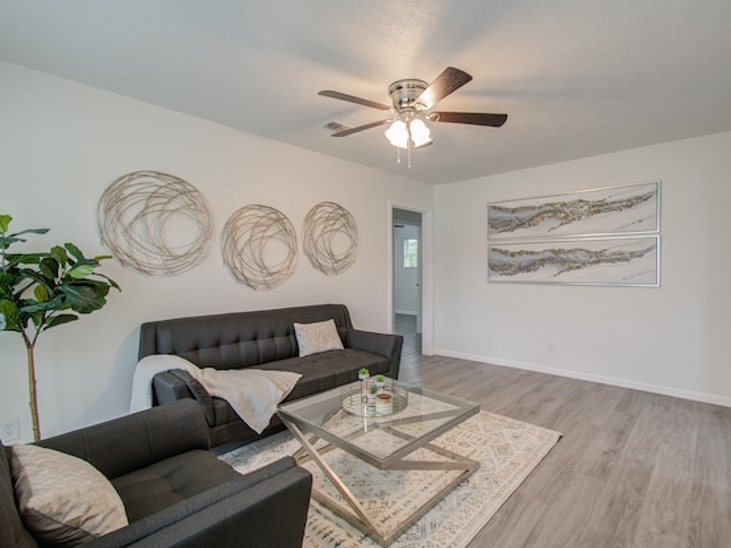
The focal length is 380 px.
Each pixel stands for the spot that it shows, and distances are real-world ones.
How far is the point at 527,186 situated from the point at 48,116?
4.53 m

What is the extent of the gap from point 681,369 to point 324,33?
167 inches

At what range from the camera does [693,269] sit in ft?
11.4

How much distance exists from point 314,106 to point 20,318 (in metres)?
2.23

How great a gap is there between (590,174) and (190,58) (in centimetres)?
394

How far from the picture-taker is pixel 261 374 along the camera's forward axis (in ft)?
9.23

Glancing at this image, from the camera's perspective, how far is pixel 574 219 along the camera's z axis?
4175mm

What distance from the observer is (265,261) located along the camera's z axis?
3.66m

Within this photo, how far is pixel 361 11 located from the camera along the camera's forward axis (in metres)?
1.81

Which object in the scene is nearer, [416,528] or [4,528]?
[4,528]

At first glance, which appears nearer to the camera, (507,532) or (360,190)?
(507,532)

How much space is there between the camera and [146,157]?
2950mm

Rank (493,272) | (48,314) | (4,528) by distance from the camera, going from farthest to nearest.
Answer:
(493,272), (48,314), (4,528)

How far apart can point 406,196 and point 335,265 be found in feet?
5.02

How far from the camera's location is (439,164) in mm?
4376

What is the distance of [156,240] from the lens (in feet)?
9.79

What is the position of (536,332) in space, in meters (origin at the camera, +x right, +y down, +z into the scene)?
(2.08, 0.71, 4.52)

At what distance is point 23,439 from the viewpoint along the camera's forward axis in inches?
96.6

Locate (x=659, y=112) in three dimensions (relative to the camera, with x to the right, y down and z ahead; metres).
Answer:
(2.28, -1.25, 2.85)

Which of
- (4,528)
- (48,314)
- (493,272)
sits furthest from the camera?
(493,272)

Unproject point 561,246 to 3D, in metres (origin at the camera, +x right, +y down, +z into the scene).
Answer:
(2.27, -0.31, 4.29)

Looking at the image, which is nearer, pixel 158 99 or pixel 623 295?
pixel 158 99

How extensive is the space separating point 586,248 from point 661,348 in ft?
4.01
